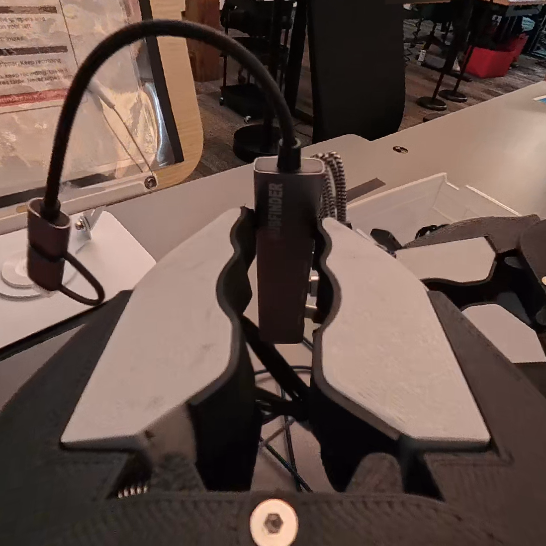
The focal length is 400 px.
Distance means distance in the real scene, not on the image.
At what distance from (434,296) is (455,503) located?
0.045 meters

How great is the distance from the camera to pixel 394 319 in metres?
0.086

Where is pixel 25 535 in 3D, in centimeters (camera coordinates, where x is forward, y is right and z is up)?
(5.6, -3.2, -3.4)

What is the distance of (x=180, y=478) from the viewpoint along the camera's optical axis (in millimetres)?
61

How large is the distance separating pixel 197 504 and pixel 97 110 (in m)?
0.354

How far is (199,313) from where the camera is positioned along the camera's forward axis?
8.9 centimetres

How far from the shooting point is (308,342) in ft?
1.402

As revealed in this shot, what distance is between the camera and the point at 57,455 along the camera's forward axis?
2.55 inches

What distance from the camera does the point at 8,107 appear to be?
0.297m

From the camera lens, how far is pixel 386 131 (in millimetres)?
1183

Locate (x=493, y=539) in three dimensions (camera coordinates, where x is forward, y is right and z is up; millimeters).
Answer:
(50, 27, -32)

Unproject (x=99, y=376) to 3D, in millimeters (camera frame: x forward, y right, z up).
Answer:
(76, -32, -18)

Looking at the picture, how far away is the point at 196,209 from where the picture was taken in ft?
1.917

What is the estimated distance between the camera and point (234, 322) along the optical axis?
86 mm
